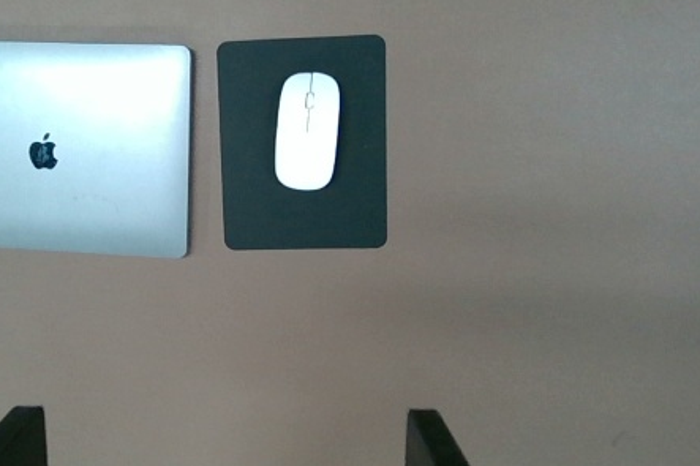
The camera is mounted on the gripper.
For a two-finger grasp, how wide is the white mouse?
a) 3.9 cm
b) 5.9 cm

b

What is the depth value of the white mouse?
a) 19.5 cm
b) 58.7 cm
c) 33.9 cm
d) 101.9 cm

b

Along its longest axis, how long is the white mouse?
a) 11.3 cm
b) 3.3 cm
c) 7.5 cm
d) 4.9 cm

a

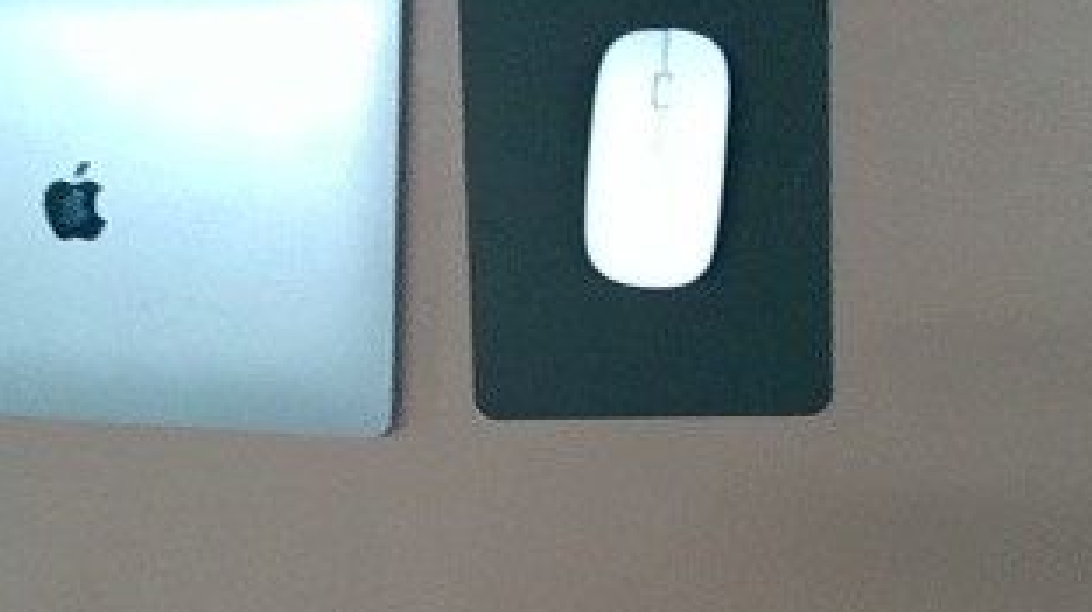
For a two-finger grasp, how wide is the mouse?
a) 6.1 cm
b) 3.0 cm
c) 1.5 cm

a

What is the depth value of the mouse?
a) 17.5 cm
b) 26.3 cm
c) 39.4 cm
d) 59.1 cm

d

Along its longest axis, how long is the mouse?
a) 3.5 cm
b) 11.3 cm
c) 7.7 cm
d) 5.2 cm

b

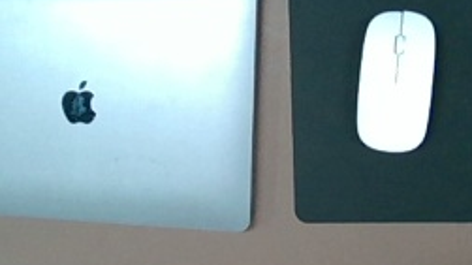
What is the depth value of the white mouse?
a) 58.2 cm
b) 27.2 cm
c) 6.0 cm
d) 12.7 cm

a

